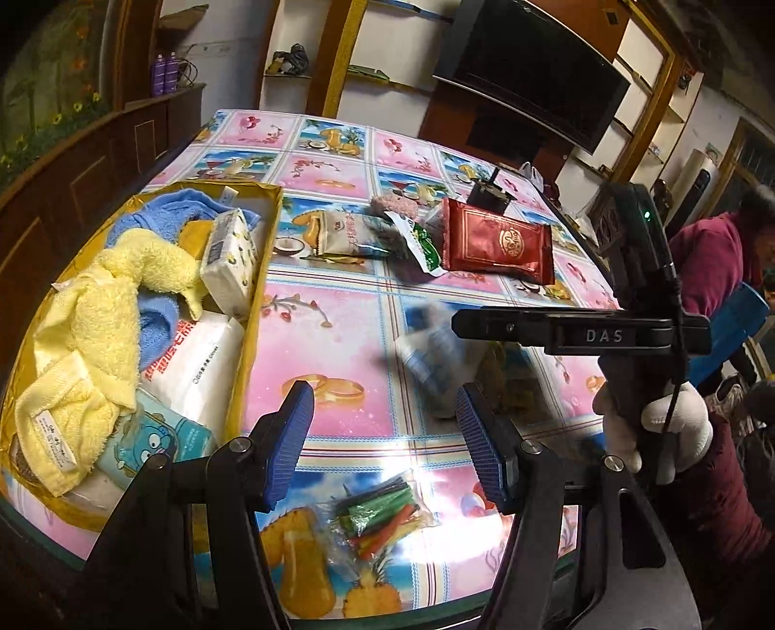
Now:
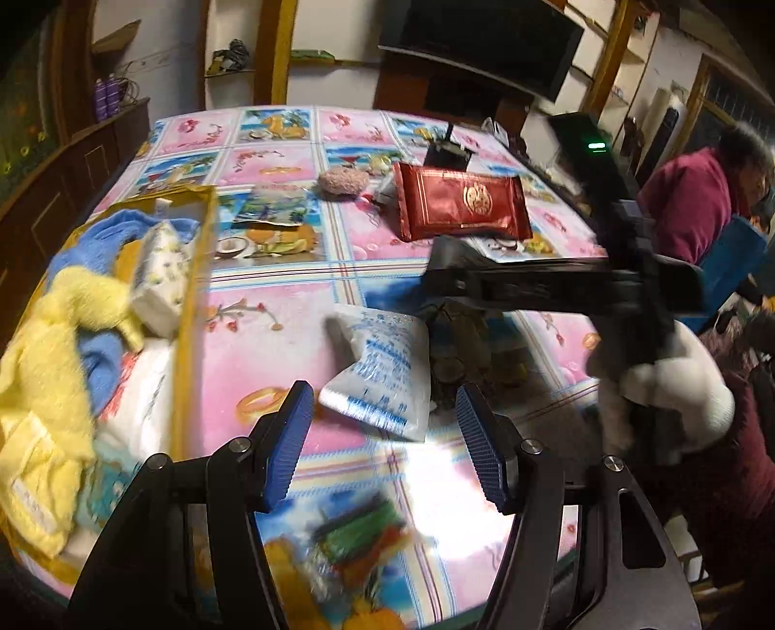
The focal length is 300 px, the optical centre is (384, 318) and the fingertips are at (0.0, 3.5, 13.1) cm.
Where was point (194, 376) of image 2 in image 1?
[254, 352]
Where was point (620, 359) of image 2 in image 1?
[629, 397]
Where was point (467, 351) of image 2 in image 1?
[486, 373]
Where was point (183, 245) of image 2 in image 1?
[249, 234]
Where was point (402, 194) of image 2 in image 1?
[447, 227]
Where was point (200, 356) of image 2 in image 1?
[256, 336]
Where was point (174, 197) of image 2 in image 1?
[240, 188]
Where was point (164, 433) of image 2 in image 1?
[210, 400]
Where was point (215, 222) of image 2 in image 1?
[278, 220]
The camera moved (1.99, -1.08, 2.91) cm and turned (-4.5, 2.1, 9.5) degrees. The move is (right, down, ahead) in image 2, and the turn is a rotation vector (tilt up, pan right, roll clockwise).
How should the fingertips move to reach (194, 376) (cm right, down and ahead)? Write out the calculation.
In image 1: (254, 352)
Lens distortion: too large to triangulate
Estimated depth ≈ 13.0 cm
Right of the camera ≈ -9.8 cm
Down from the camera ≈ 3.0 cm
Offset = (right, down, depth) − fingertips = (-9.8, 3.0, 13.0) − (0.0, 3.5, 13.1) = (-9.8, -0.5, -0.1) cm
Between the fingers? no
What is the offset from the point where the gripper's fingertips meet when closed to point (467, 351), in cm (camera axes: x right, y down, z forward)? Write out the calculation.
In image 1: (486, 373)
Lens distortion: too large to triangulate
Estimated depth ≈ 20.9 cm
Right of the camera ≈ 6.0 cm
Down from the camera ≈ 2.3 cm
Offset = (right, down, depth) − fingertips = (6.0, 2.3, 20.9) − (0.0, 3.5, 13.1) = (6.0, -1.2, 7.8) cm
Between the fingers? no
